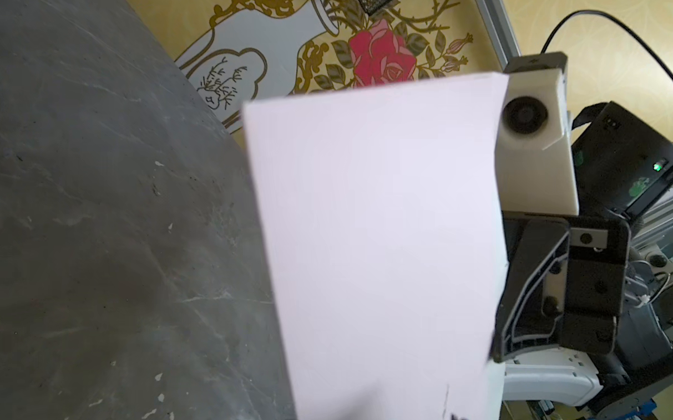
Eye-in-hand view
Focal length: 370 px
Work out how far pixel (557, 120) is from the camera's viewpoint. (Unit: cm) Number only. 16.0
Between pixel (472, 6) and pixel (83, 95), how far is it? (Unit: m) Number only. 0.500
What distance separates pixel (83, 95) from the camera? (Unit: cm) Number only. 33.7
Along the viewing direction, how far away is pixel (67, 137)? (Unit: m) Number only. 0.299
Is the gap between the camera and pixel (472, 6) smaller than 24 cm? nope
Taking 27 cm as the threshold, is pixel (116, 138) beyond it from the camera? yep
